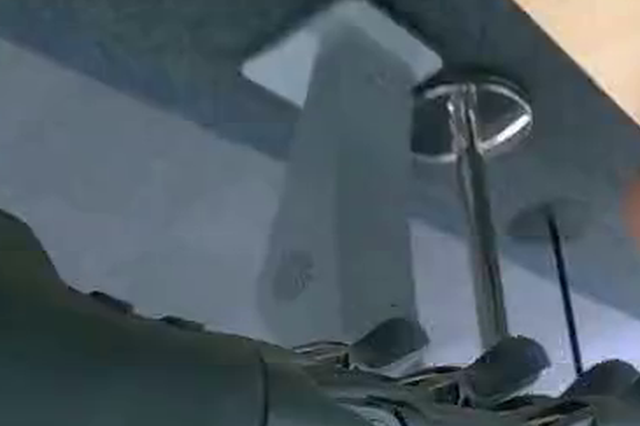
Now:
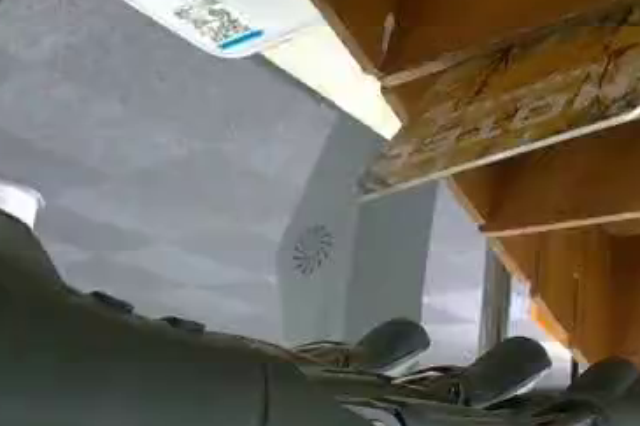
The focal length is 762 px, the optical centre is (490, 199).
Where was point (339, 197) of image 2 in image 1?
[318, 216]
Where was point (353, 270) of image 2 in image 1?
[341, 279]
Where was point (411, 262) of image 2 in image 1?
[398, 266]
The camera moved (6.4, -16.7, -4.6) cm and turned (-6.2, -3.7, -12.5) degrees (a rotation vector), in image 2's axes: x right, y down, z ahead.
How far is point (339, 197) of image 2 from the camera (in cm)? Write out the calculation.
Match in image 1: (318, 216)
Lens distortion: small
With the camera's turn undone = (318, 216) rotated by (6.2, 3.7, 12.5) degrees = (377, 102)
Disparity in y = 102 - 197 = -95 px
Pixels from centre = 102 - 199 = -97 px
Depth = (focal length · move down - pixels from centre · move ahead) / disparity = (762 · (-16.7) - (-97) · (-4.6)) / (-95) = (-12725.4 - 446.2) / (-95) = -13171.6 / (-95) = 138.6 cm
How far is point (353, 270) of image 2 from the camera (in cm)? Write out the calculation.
Match in image 1: (341, 279)
Lens distortion: small
With the camera's turn undone = (341, 279) rotated by (6.2, 3.7, 12.5) degrees = (387, 168)
Disparity in y = 168 - 270 = -102 px
Pixels from centre = 168 - 199 = -31 px
Depth = (focal length · move down - pixels from centre · move ahead) / disparity = (762 · (-16.7) - (-31) · (-4.6)) / (-102) = (-12725.4 - 142.6) / (-102) = -12868 / (-102) = 126.2 cm
